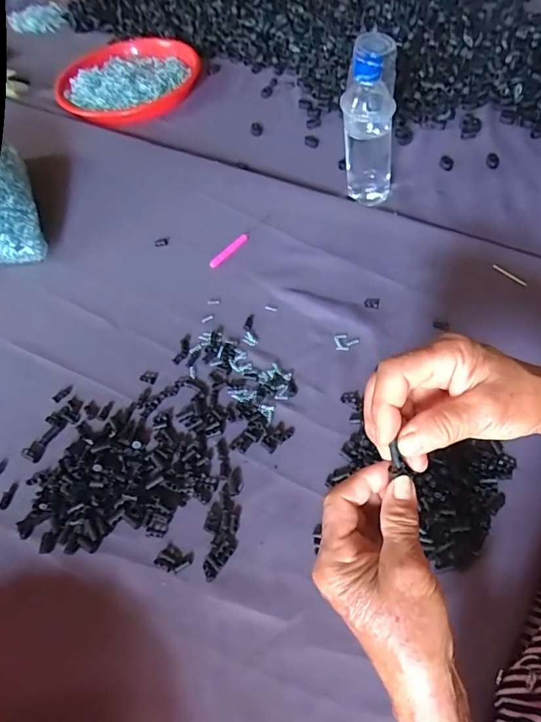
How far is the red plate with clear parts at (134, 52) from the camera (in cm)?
80.7
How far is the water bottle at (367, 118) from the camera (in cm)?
57.0
